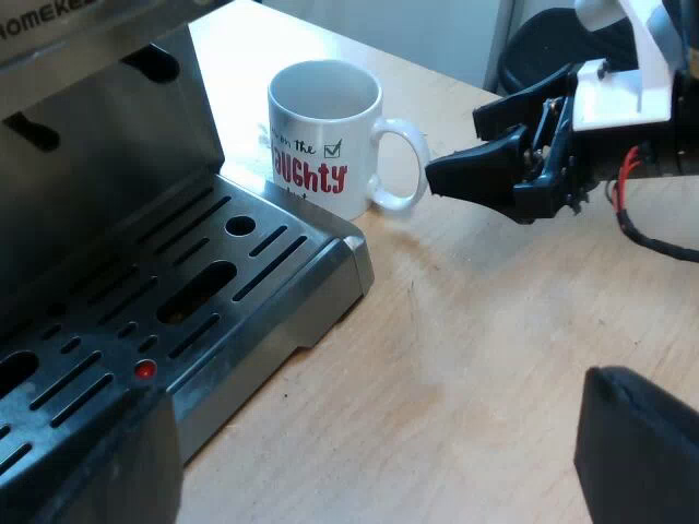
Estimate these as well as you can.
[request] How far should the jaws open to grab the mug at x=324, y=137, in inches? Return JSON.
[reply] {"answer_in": 4}
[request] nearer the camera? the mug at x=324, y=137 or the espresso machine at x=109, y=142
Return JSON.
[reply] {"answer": "espresso machine"}
